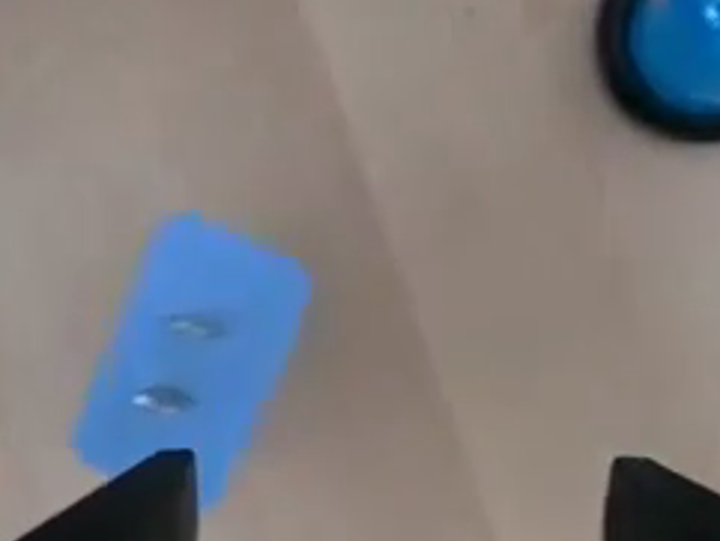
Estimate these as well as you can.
> Is the spot at pixel (315, 390) out past 400 millimetres from the camera?
nope
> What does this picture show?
A robot gripper's dark fingertips are over a beige surface with a flat blue piece bearing two shiny marks, and a blue domed object with a black rim is partly visible in the top right corner.
> closest to cam between the spot near (195, 354) and the spot at pixel (685, 171)?
the spot near (195, 354)
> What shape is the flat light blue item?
Rectangular with rounded corners
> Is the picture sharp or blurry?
Somewhat blurry
